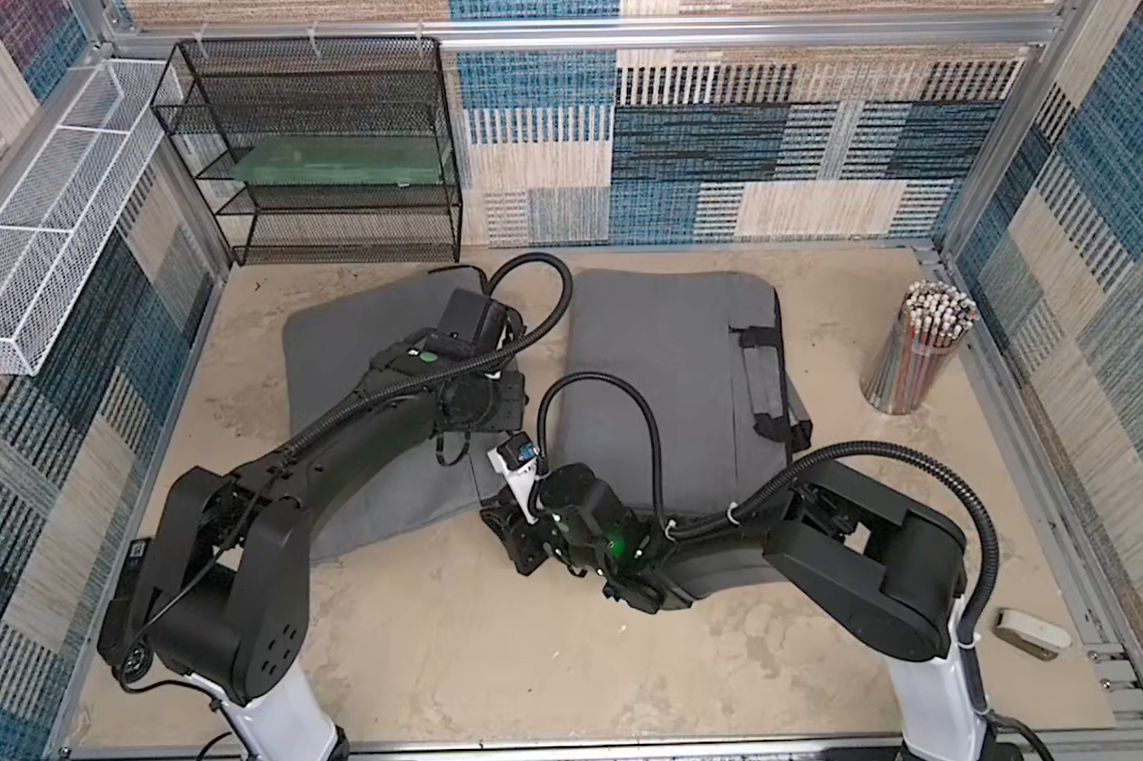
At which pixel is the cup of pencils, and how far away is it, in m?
(933, 318), 0.900 m
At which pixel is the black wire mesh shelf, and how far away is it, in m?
(309, 149), 0.996 m
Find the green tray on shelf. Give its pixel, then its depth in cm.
(345, 162), 95.1 cm
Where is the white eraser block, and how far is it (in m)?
(1039, 638), 0.815 m
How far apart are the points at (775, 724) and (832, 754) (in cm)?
5.9
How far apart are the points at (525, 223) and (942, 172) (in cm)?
65.2
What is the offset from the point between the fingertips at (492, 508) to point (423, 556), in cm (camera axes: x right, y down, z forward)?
-8.2, 5.6, -0.8
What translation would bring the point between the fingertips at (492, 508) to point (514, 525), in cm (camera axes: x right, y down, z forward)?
3.3, -0.6, -10.0
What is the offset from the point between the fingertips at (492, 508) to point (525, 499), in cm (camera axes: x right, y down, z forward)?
4.5, -3.6, -10.8
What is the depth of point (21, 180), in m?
0.77
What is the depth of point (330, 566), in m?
0.91
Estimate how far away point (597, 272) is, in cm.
120.5
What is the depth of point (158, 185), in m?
1.09
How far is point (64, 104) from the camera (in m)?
0.85
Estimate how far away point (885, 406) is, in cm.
103.4
